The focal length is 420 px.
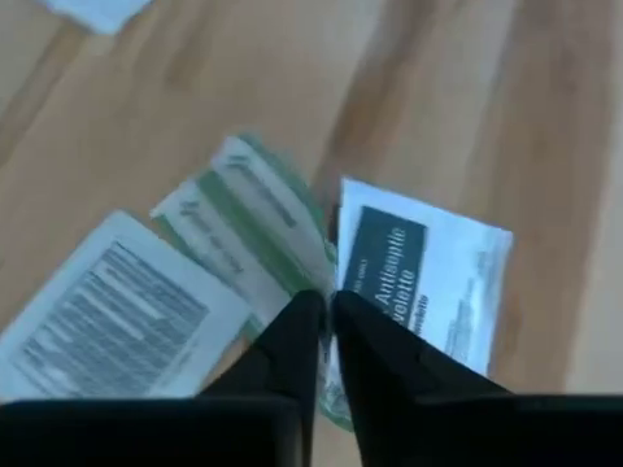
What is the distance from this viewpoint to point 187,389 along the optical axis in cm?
11.0

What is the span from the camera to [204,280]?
0.118 meters

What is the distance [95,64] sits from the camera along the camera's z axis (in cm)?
13.3

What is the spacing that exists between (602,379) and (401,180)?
81 mm

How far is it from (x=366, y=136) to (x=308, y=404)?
0.298 ft

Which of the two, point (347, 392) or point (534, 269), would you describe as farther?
point (534, 269)

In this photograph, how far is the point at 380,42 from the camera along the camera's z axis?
14.6 cm

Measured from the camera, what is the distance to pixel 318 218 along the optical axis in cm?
12.7

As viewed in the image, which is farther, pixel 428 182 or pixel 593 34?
pixel 593 34

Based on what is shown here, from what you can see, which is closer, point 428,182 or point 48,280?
point 48,280

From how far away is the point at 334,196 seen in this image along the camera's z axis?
0.129 metres

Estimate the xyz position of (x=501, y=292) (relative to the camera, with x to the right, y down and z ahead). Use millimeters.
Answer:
(56, 17, 127)

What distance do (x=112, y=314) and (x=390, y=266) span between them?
0.080 m

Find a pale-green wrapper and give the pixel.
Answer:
(245, 214)

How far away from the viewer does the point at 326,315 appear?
0.117 metres

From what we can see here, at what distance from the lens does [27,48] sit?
132mm

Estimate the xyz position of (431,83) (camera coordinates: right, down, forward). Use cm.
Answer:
(4.0, -5.1, 14.4)
